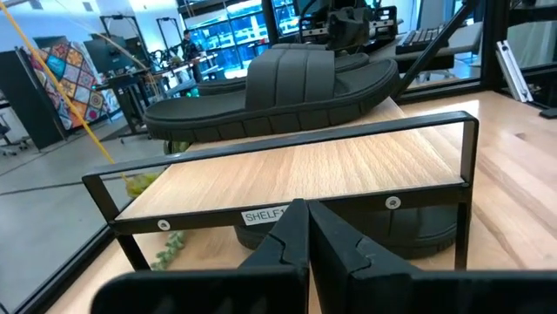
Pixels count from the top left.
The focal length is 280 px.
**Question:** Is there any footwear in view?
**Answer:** Yes, black sandals.

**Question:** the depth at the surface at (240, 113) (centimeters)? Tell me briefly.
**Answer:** Estimated at 24.8 cm.

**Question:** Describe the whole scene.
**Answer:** A small shelf with a wooden top and black metal frame stands on a light wooden surface, holding a black sandal on top with another piece of black footwear below. Dark gripper jaws reach in from the bottom of the view. Behind it is a bright room with desks, equipment, large windows and a colorful patterned panel.

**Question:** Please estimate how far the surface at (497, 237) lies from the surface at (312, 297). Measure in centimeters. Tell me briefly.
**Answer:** Just about 19.6 cm.

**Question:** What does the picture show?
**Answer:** A gripper's dark jaws point at a small black-framed wooden shelf on a wooden surface, with black sandals on and under it.

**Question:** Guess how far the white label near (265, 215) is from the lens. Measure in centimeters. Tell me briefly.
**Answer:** Somewhere near 16.1 cm.

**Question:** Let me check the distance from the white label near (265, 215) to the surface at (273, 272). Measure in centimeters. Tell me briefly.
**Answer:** That's roughly 12.8 cm.

